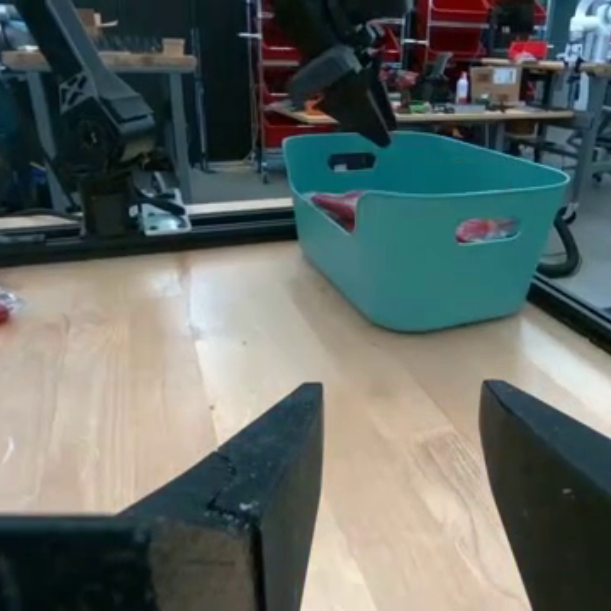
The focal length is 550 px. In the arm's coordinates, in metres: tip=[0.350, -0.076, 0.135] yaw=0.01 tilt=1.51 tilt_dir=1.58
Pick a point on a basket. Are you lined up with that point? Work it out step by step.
Basket: at (430, 238)
Where the gripper would land if lowered vertically: below the picture
Error right in the picture ≈ 0.049 m
Error up in the picture ≈ 0.292 m
Picture right, in the arm's axes = (cos(yaw), sin(yaw)) = (cos(0.01), sin(0.01)) = (1.000, 0.010)
Picture up, in the arm's axes = (-sin(yaw), cos(yaw)) = (-0.010, 1.000)
Move = error right × picture right + error up × picture up = 0.049 × (1.000, 0.010) + 0.292 × (-0.010, 1.000) = (0.046, 0.292) m
Target = tip + move = (0.350, -0.076) + (0.046, 0.292) = (0.396, 0.216) m
Length of the move = √(0.046² + 0.292²) = 0.296 m
Lined up (within 0.02 m)? 0.296 ≥ 0.02, so no
